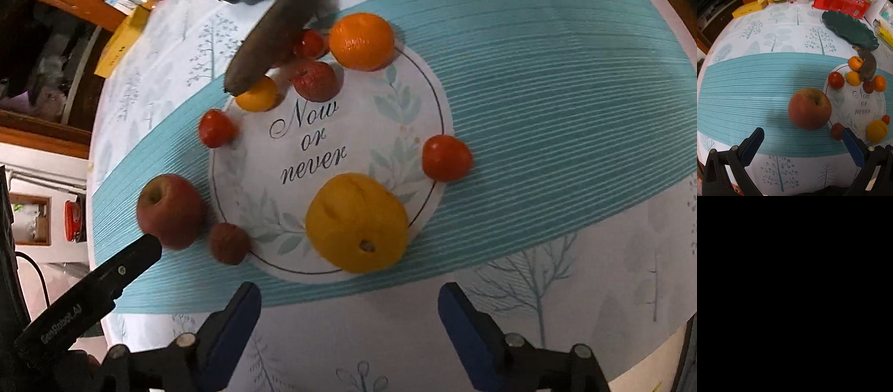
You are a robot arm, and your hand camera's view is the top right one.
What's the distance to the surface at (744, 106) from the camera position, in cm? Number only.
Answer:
18
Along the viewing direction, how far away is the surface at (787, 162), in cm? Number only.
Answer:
15
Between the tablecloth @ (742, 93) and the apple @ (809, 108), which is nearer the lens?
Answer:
apple
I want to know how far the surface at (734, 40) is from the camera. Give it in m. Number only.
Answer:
0.23
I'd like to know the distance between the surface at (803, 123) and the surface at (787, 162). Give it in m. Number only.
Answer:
0.10
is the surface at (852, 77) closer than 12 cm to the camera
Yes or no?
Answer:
no
